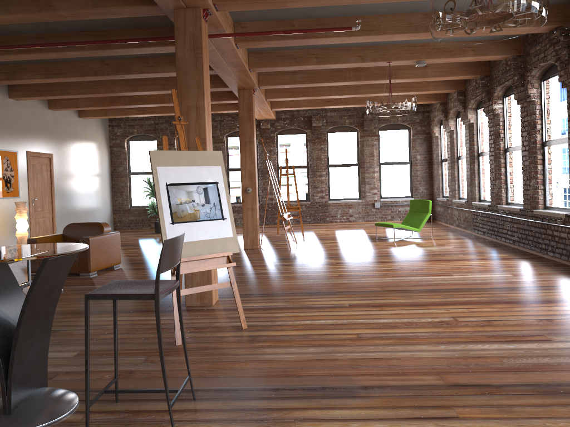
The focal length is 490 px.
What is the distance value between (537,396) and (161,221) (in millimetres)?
2886

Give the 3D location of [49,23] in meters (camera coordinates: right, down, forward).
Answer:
(-3.00, -2.13, 6.27)

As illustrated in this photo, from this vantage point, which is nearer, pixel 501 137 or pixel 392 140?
pixel 501 137

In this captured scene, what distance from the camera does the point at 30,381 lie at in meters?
2.79

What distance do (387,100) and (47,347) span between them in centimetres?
598

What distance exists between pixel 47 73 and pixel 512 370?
26.2ft

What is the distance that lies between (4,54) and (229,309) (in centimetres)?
477

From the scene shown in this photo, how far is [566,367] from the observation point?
3140mm

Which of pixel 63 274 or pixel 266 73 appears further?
pixel 266 73

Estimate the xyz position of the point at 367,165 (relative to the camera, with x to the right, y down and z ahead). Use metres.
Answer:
(2.37, -0.71, 14.16)

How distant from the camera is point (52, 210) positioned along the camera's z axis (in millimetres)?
11217

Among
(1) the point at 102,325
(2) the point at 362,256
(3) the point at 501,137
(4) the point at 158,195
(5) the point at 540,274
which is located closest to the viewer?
(4) the point at 158,195

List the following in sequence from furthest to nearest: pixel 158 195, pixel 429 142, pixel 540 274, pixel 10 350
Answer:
pixel 429 142 > pixel 540 274 > pixel 158 195 > pixel 10 350

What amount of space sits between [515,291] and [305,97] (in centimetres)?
676

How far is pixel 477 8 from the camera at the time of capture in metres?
3.27

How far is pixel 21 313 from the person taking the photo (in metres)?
2.61

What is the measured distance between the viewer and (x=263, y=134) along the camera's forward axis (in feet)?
46.6

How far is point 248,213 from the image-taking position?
9.49 metres

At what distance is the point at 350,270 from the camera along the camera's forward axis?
6.84 meters

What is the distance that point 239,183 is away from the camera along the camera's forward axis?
1452 cm

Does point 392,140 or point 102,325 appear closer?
point 102,325

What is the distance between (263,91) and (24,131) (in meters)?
5.01

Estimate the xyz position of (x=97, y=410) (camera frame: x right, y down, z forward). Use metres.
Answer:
(-1.06, 1.24, 2.78)
